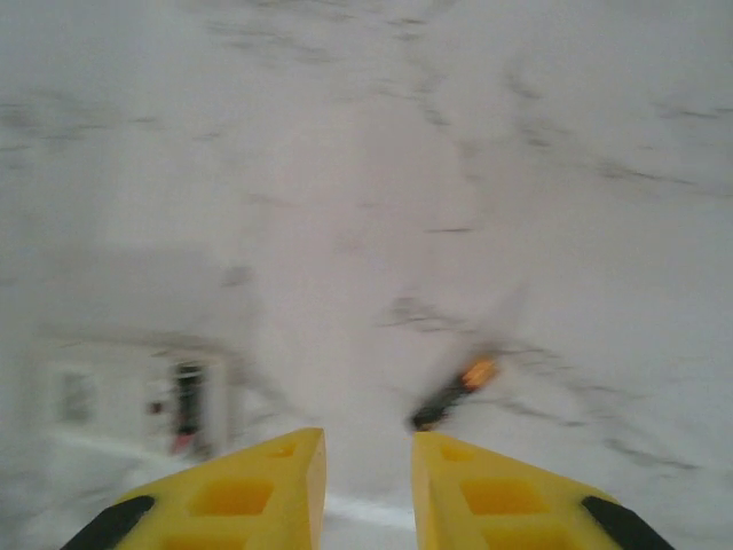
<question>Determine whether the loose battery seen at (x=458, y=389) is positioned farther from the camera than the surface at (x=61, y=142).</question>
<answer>No.</answer>
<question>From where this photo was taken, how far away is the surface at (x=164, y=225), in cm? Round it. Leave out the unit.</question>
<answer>23</answer>
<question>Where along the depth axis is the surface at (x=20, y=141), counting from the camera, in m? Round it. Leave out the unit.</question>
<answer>0.26</answer>
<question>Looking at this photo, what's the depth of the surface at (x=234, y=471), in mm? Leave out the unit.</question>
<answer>72</answer>
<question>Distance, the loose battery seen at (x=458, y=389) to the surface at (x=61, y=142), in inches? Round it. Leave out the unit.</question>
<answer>10</answer>
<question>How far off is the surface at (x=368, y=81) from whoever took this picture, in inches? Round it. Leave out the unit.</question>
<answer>8</answer>
